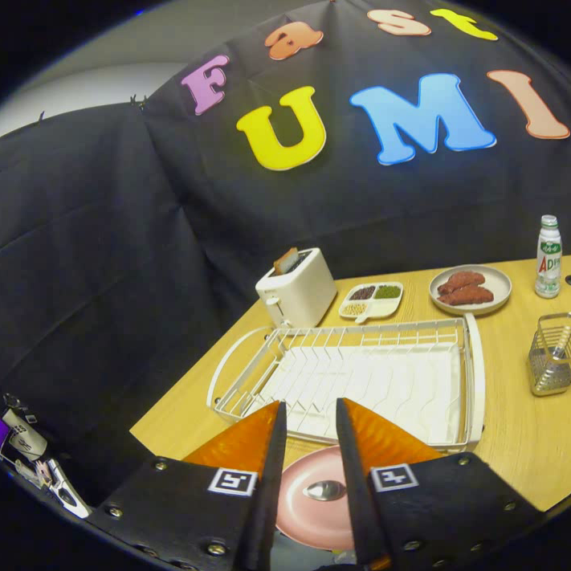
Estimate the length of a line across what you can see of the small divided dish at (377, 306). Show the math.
Actual size ≈ 16.3 cm
Opposite edges: (342, 302), (401, 298)
Apparent size = sqrt((401 - 342)^2 + (302 - 298)^2) = 59 px
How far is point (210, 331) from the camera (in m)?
1.110
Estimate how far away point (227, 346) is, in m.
0.760
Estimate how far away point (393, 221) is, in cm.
74.4
